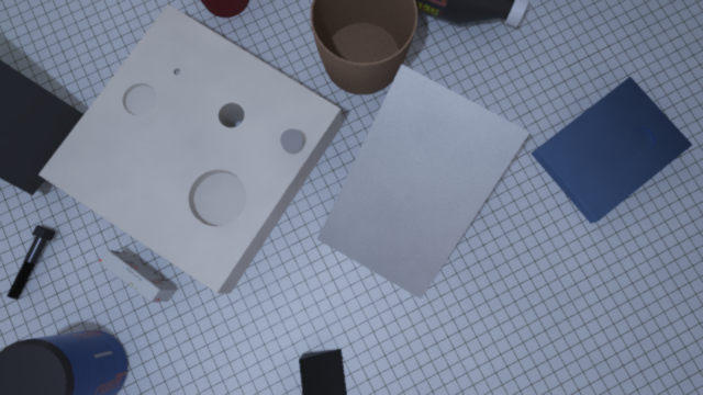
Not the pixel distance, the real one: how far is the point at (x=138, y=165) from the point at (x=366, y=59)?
261 mm.
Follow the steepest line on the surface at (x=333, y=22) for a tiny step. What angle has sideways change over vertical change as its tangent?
6°.
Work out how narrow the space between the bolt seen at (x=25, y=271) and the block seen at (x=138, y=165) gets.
44 mm.
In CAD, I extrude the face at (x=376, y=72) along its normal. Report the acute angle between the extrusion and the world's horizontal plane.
3°.
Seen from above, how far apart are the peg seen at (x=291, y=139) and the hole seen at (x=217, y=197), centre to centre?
88 mm.
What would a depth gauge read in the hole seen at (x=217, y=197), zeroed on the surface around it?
16 mm.
